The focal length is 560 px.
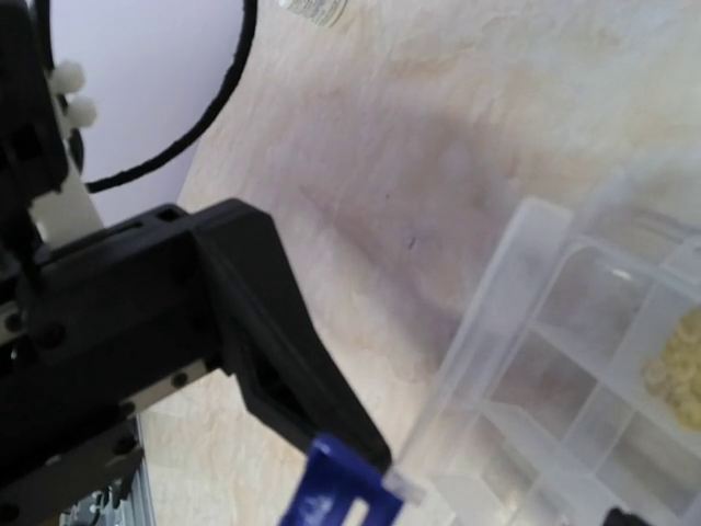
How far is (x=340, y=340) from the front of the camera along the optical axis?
0.822 ft

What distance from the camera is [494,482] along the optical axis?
149 mm

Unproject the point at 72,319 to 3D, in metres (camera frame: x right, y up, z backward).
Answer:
(-0.069, -0.014, -0.133)

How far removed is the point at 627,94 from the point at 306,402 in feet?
0.407

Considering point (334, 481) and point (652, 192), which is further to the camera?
point (652, 192)

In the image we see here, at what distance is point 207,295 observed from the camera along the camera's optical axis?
160 mm

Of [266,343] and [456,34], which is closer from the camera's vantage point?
[266,343]

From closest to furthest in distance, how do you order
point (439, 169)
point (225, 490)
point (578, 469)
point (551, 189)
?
1. point (578, 469)
2. point (551, 189)
3. point (439, 169)
4. point (225, 490)

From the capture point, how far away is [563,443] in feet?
0.445

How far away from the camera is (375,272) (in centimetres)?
24.2

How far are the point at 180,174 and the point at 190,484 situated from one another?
504mm

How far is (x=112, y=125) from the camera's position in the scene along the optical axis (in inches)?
27.88

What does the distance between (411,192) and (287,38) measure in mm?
324

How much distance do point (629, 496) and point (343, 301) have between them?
0.532 feet

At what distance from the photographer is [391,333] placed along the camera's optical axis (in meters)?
0.217

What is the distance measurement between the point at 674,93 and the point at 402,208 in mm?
124

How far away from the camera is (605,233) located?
0.144 m

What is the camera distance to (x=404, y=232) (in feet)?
0.756

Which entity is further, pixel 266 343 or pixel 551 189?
pixel 551 189

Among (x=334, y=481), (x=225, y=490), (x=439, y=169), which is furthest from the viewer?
(x=225, y=490)

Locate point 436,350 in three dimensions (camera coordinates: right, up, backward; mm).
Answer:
(32, -30, -191)

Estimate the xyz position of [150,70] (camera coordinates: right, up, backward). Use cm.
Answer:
(-26.1, 25.9, -70.6)

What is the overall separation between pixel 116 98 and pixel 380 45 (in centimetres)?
51.9
